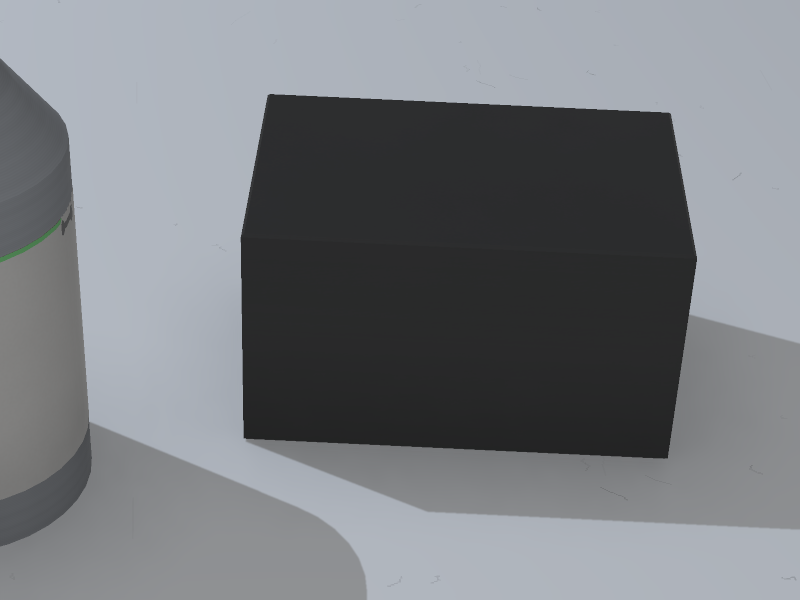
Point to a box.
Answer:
(465, 277)

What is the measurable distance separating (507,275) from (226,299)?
0.12m

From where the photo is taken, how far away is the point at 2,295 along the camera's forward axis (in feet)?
1.44

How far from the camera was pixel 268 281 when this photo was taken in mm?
486

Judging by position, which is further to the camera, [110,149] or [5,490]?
[110,149]

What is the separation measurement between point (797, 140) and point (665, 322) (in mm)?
201

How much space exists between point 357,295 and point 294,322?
19 millimetres

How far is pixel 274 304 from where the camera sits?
490 millimetres

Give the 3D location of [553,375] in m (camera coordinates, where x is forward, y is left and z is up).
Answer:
(0.500, -0.041, -0.020)

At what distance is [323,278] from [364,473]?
0.06m

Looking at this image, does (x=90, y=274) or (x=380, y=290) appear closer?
(x=380, y=290)

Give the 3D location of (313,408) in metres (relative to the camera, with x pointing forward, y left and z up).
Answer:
(0.508, 0.023, -0.029)

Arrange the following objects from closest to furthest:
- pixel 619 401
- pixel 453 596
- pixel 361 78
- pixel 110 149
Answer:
pixel 453 596
pixel 619 401
pixel 110 149
pixel 361 78

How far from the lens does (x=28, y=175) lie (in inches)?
16.99

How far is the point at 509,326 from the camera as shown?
1.612 ft

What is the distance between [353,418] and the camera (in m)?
0.51

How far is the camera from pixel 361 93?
0.68 metres

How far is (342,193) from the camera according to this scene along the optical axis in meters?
0.50
